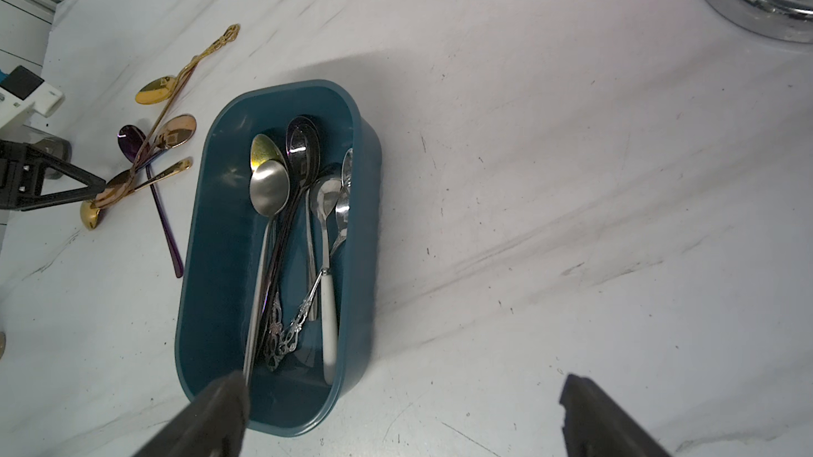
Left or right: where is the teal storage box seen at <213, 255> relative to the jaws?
left
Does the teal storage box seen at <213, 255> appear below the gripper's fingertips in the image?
no
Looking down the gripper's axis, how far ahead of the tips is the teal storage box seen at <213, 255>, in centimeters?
21.2 cm
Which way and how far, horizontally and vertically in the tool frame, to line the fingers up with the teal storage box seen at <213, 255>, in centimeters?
left 17.2 cm and down 11.6 cm
